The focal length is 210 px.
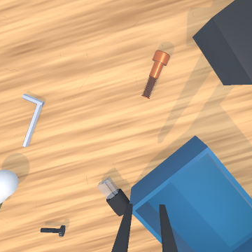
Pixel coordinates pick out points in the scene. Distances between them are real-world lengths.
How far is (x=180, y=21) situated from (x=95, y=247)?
21.8 cm

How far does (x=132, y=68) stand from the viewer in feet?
0.56

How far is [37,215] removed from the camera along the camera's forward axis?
201mm

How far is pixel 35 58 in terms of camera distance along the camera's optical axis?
0.572 feet

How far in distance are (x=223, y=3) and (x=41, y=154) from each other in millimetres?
196

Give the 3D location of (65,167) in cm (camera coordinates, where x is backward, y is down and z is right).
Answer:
(-19.0, 3.7, -5.3)

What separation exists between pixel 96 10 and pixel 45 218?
0.19 m

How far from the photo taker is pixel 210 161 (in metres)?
0.18

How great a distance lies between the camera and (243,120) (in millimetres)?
170

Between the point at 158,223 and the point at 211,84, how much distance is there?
0.411 feet

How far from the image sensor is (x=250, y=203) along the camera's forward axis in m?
0.15

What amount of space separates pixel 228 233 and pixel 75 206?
14.6cm

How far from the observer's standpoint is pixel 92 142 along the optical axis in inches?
7.23

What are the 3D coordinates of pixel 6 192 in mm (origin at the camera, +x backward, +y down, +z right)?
(-176, 54, -96)

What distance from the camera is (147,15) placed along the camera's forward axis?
0.529 ft

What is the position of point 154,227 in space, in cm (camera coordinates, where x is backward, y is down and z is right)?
(-15.9, 7.9, 2.3)

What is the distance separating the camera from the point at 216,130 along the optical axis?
17.3cm
